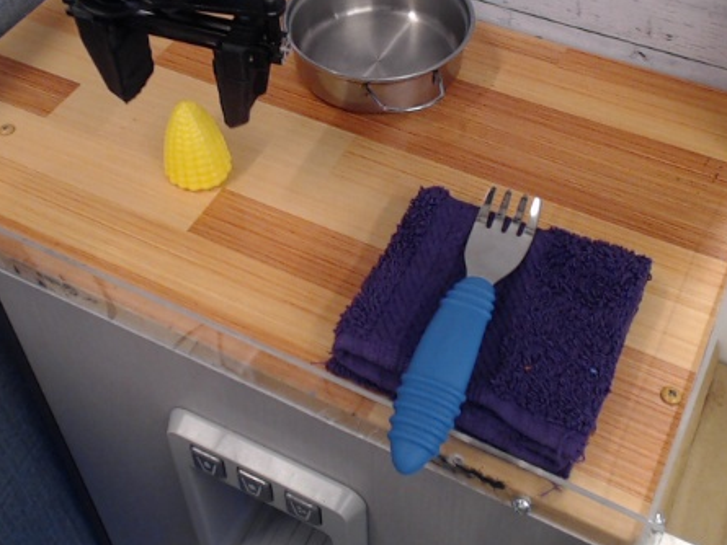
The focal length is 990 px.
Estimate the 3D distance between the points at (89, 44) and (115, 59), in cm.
1.3
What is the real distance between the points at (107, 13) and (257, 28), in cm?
6.7
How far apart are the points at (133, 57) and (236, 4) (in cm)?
7.7
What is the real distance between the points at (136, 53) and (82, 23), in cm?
3.6
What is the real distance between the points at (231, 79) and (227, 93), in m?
0.010
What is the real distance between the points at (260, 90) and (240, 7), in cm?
6.1
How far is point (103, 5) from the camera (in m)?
0.419
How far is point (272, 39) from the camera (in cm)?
40.0
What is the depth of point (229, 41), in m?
0.398
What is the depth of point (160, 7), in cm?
39.4
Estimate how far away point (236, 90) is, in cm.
41.3
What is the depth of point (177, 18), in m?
0.414
